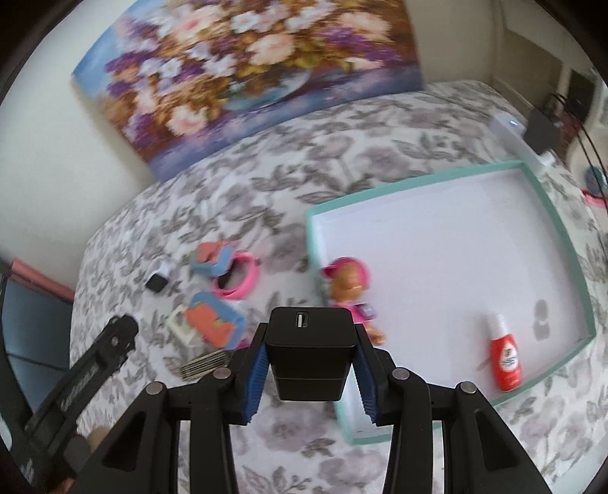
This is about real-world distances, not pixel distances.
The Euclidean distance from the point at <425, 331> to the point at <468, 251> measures 10 centimetres.
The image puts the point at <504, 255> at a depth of 18 centimetres.
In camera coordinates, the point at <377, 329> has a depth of 21 centimetres.
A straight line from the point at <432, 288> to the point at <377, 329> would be 7 centimetres long.
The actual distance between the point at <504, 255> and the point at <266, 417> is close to 31 centimetres.
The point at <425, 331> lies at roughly 19 centimetres from the camera.
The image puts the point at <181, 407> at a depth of 6 centimetres.
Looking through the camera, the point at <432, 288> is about 20 centimetres away.
